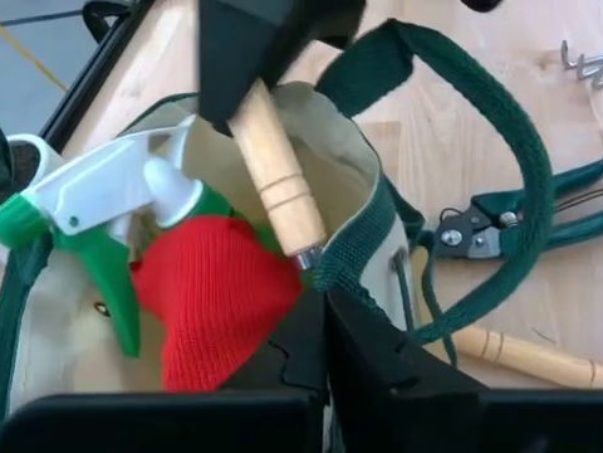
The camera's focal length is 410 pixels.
Query: To set a sponge in the same half of the image as the green-and-white spray bottle at <113, 215>, should the robot put it in the left or right half?
[A] right
[B] left
Result: [B]
Query: Suppose the image is a map with north at the bottom. Is the green-and-white spray bottle at <113, 215> north of the red glove at <220, 296>?
[A] no
[B] yes
Result: [A]
Query: If a box is put right beside the green-and-white spray bottle at <113, 215> on its right-hand side in the picture, is it horizontally closer to the red glove at <220, 296> than the green-and-white spray bottle at <113, 215> is?
[A] no
[B] yes
Result: [B]
Query: Looking from the bottom of the picture upward, is the green-and-white spray bottle at <113, 215> seen later than the red glove at <220, 296>?
[A] no
[B] yes
Result: [B]
